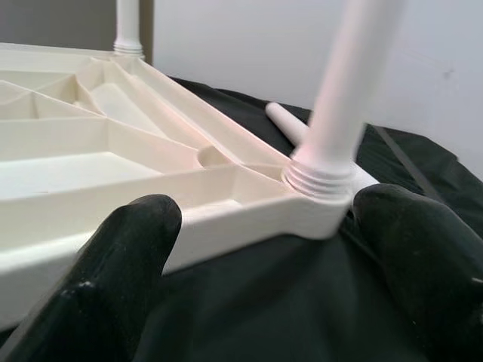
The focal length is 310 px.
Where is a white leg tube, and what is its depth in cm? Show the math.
Pixel: (126, 44)
Edges: (116, 28), (139, 28)
Size in pixels = 139 - 116 = 23 px
Real size: about 3.5 cm
Distance from the camera = focal length * real size / size in pixels = 310 * 3.5 / 23 = 47.2 cm
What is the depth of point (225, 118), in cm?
29.1
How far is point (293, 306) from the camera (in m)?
0.17
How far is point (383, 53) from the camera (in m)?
0.17
